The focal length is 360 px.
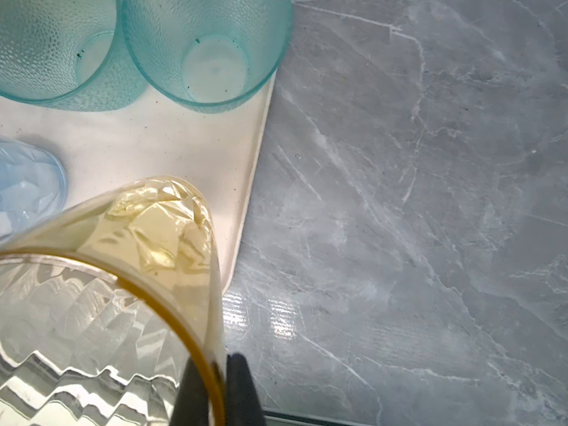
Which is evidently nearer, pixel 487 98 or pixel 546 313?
pixel 487 98

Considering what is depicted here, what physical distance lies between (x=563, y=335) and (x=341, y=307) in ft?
0.58

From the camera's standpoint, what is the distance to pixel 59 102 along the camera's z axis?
15.5 centimetres

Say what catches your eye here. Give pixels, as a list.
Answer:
- yellow tumbler (54,357)

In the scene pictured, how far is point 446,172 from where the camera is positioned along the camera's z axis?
0.31 metres

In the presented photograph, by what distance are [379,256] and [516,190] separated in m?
0.12

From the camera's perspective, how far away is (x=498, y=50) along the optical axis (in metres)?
0.30

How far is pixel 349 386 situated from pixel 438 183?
6.55 inches

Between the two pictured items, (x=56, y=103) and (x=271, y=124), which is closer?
(x=56, y=103)

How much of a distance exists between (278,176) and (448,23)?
0.17 m

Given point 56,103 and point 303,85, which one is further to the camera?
point 303,85

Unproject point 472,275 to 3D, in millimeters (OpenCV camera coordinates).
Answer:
(145, 43, 325)

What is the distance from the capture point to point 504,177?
0.32 metres

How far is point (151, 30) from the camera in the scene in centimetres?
17.0

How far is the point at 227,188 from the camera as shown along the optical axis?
281 millimetres

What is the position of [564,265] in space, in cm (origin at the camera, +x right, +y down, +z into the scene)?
(21.7, 3.5, 33.6)

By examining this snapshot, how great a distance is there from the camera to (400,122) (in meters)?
0.30

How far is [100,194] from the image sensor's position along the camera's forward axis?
0.871 ft
